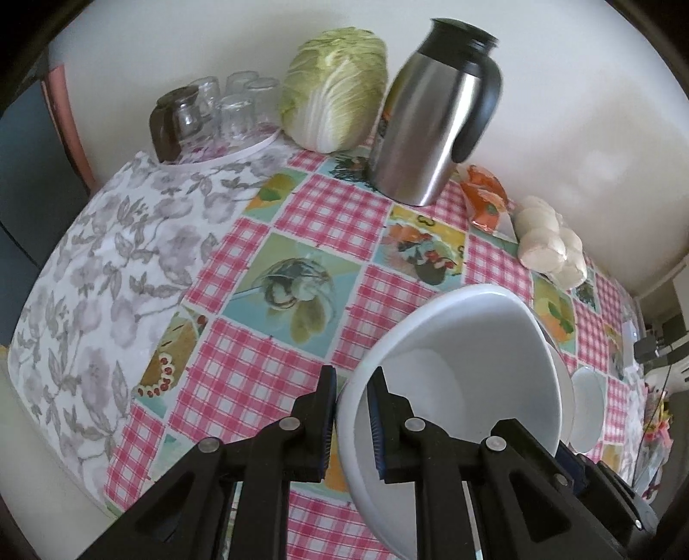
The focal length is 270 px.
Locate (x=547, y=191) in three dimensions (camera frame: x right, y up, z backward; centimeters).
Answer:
(42.4, 24.0, -40.9)

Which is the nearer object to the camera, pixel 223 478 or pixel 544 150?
pixel 223 478

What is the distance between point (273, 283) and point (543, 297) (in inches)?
15.41

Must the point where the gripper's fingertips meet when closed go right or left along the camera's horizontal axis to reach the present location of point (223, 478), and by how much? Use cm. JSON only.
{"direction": "left", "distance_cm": 3.8}

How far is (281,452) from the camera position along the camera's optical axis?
67 mm

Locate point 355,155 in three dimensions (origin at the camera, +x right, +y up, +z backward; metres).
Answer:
(0.010, 0.251, -0.398)

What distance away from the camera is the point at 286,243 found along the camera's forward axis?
0.30 m

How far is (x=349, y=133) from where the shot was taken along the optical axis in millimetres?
330

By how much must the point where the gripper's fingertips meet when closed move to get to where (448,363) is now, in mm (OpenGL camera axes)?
(58, 0, -13)

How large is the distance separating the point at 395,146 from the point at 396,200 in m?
0.08

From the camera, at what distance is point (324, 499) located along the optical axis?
0.622 feet

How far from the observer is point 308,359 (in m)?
0.24

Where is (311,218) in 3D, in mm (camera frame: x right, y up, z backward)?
(-47, 106, -315)

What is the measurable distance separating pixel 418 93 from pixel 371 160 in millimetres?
133

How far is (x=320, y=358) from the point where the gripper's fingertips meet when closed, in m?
0.12

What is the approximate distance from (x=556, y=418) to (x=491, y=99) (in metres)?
0.27

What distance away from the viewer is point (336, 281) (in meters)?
0.29

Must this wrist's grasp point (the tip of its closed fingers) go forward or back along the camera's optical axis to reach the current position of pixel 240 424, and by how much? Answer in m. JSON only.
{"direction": "forward", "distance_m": 0.078}

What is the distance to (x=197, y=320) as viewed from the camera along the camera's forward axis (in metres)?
0.24

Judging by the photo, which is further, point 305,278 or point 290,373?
point 305,278

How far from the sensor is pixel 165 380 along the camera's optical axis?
0.21m

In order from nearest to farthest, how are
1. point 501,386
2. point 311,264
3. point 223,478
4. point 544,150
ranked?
point 223,478 → point 501,386 → point 311,264 → point 544,150

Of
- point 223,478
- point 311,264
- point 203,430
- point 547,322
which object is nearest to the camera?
point 223,478

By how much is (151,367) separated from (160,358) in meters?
0.01

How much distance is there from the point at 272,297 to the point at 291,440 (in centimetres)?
20.8

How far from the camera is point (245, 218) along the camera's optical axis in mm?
301

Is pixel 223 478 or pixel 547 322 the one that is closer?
pixel 223 478
